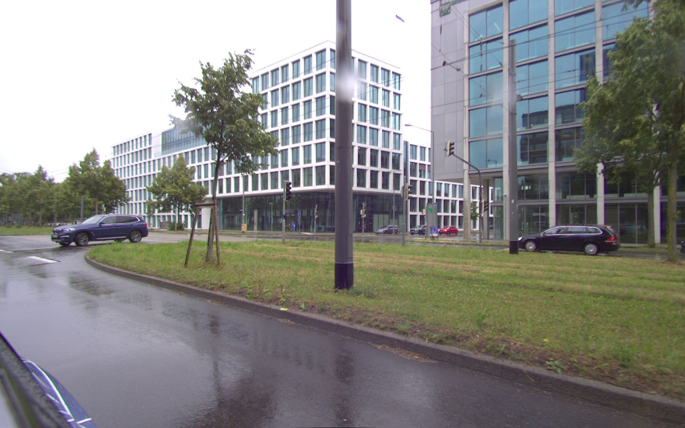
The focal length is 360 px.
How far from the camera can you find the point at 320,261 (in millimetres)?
12487

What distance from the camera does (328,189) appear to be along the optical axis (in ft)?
172

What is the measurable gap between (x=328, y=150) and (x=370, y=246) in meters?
35.2

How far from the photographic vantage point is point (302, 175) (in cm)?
5581

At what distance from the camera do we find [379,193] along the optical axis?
5870 cm

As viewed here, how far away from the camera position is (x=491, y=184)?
43.8 meters

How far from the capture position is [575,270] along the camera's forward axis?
10411 mm

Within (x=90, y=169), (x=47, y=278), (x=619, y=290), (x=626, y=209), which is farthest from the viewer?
(x=90, y=169)

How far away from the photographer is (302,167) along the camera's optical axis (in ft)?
183

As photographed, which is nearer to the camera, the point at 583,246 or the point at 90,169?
the point at 583,246

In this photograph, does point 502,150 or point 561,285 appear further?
point 502,150

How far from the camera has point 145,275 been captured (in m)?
8.69

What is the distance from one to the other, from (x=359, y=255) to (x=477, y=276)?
653 cm

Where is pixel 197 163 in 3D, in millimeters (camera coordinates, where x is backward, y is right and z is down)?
(-76494, -30054, -10370)

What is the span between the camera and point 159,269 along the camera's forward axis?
9264mm

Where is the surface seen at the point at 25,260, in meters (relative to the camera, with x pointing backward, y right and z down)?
(-13.82, -12.09, 1.81)

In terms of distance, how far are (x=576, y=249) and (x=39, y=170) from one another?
83.2 metres

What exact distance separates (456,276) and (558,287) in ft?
7.33

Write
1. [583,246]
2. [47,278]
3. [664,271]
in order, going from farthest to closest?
[583,246], [664,271], [47,278]

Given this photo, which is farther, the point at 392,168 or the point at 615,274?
the point at 392,168

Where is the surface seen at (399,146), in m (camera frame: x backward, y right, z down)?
(-62.29, 10.87, -11.37)

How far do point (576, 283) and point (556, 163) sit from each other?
101ft

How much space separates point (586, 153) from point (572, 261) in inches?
574
